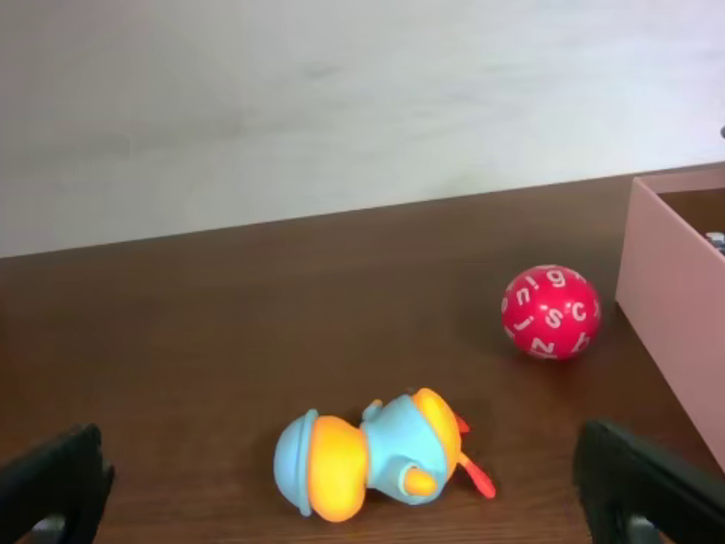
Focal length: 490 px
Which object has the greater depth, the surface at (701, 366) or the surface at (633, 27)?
The surface at (633, 27).

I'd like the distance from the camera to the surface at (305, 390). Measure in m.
0.356 m.

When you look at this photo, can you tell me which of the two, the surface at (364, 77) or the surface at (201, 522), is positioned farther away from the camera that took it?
The surface at (364, 77).

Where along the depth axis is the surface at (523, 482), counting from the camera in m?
0.268 m.

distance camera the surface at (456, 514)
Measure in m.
0.258 m.

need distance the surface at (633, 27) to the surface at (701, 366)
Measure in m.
0.427 m.

